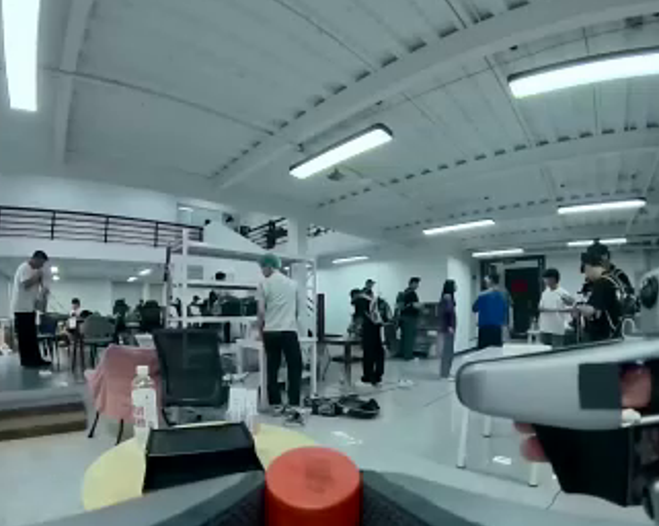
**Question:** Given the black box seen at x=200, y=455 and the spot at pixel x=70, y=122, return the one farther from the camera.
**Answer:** The spot at pixel x=70, y=122.

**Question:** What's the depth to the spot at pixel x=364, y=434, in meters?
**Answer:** Approx. 2.407 meters.

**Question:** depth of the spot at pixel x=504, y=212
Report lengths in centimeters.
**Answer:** Approx. 511.9 centimeters.

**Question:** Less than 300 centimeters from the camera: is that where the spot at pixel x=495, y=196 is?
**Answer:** Nope.

